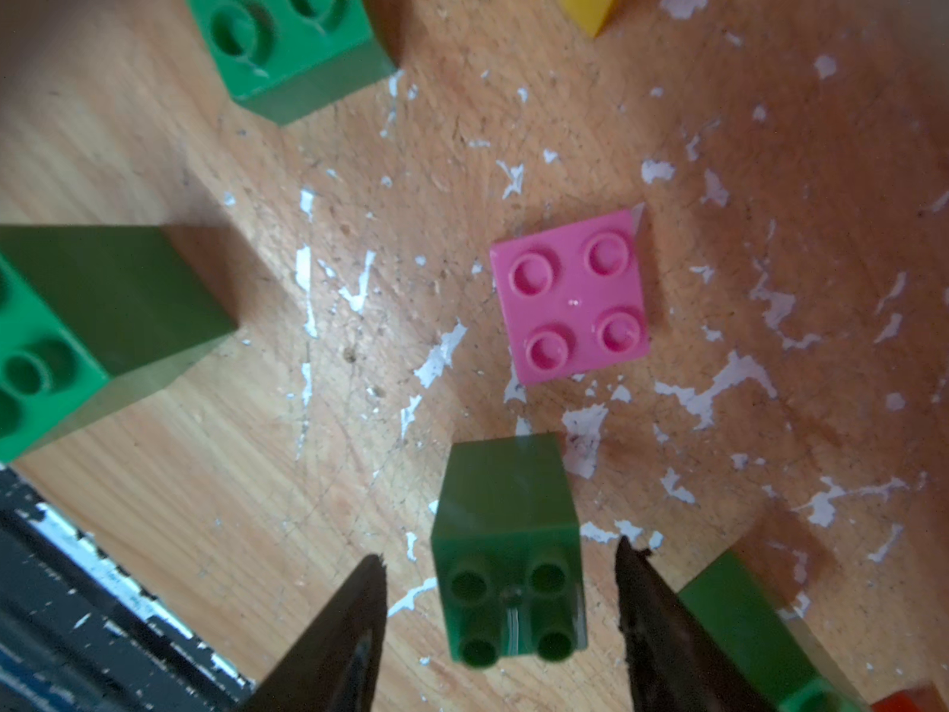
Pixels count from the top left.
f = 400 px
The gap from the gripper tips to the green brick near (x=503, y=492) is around 0.020 meters.
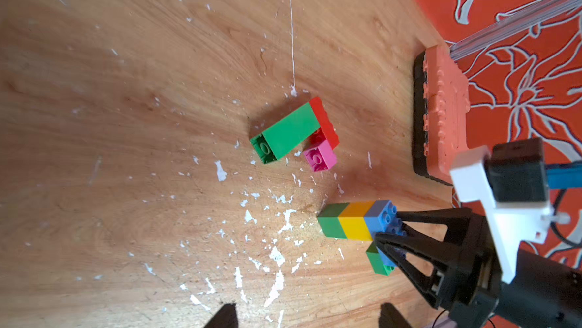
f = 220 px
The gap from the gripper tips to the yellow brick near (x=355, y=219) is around 0.168 meters.
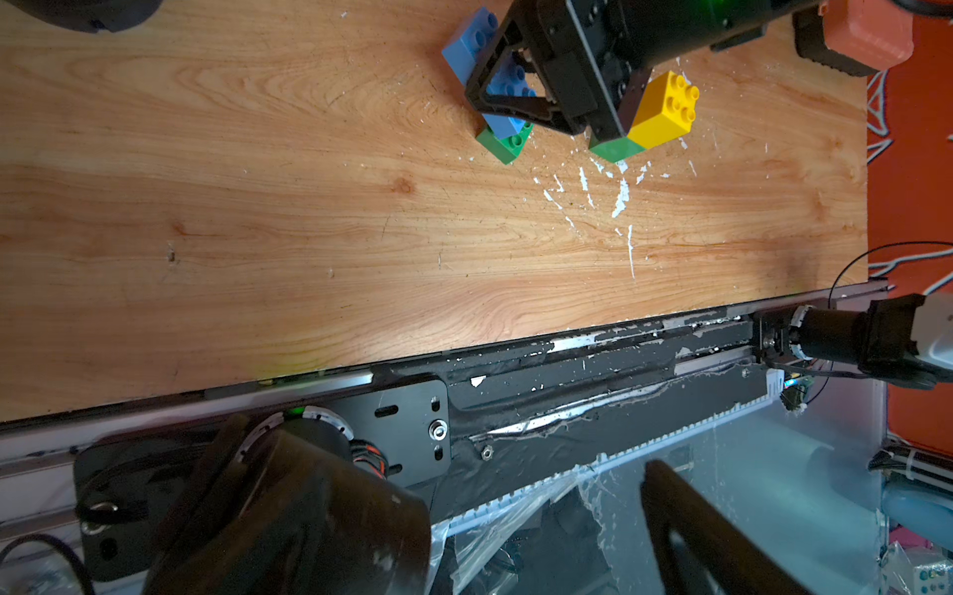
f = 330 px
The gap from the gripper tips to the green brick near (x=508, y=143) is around 0.215 meters.
